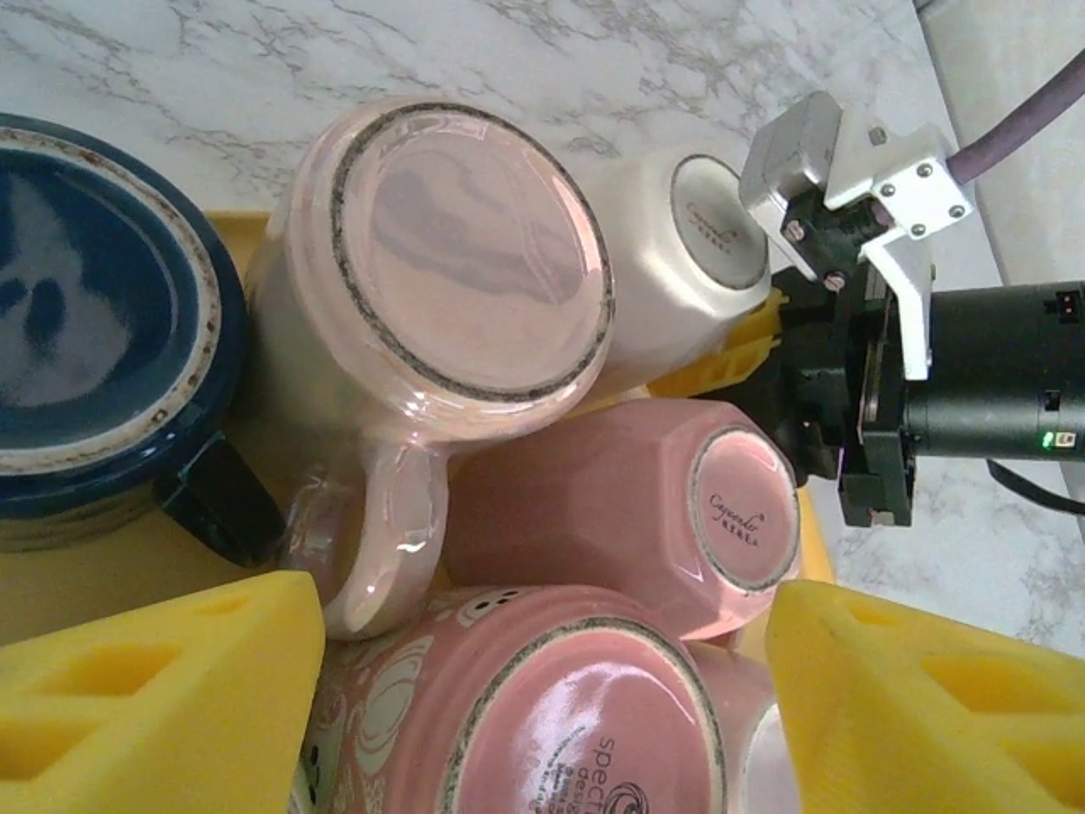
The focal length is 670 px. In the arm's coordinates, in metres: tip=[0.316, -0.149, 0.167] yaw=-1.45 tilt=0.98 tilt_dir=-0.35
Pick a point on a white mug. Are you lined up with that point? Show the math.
White mug: at (670, 272)
Spot straight below the gripper: (381, 611)
Error right in the picture: about 0.069 m
Error up in the picture: about 0.095 m
Picture right, in the arm's axes = (cos(yaw), sin(yaw)) = (cos(-1.45), sin(-1.45)) = (0.121, -0.993)
Picture up, in the arm's axes = (-sin(yaw), cos(yaw)) = (0.993, 0.121)
Move = error right * picture right + error up * picture up = 0.069 * (0.121, -0.993) + 0.095 * (0.993, 0.121) = (0.103, -0.057) m
New position = tip + move = (0.316, -0.149) + (0.103, -0.057) = (0.419, -0.206) m
Length of the move = sqrt(0.103^2 + (-0.057)^2) = 0.118 m
Lined up (within 0.02 m)? 0.118 >= 0.02, so no
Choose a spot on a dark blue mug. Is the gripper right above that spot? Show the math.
Dark blue mug: at (85, 358)
Spot straight below the gripper: (381, 611)
Error right in the picture: about -0.065 m
Error up in the picture: about 0.046 m
Picture right, in the arm's axes = (cos(yaw), sin(yaw)) = (cos(-1.45), sin(-1.45)) = (0.121, -0.993)
Picture up, in the arm's axes = (-sin(yaw), cos(yaw)) = (0.993, 0.121)
Move = error right * picture right + error up * picture up = -0.065 * (0.121, -0.993) + 0.046 * (0.993, 0.121) = (0.038, 0.070) m
New position = tip + move = (0.316, -0.149) + (0.038, 0.070) = (0.354, -0.079) m
Length of the move = sqrt(0.038^2 + 0.070^2) = 0.080 m
Lined up (within 0.02 m)? 0.080 >= 0.02, so no
